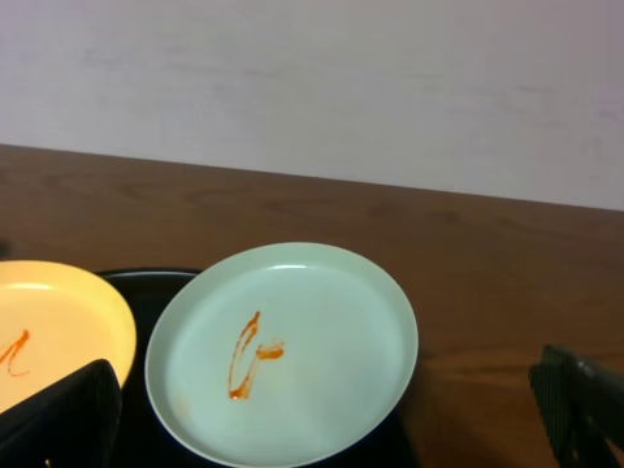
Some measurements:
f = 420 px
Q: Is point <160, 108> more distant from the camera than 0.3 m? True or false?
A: true
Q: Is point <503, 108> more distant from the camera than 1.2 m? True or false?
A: false
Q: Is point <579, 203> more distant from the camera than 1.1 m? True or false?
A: false
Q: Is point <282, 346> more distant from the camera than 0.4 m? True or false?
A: false
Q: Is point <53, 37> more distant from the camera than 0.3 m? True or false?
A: true
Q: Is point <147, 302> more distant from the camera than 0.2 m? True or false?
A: true
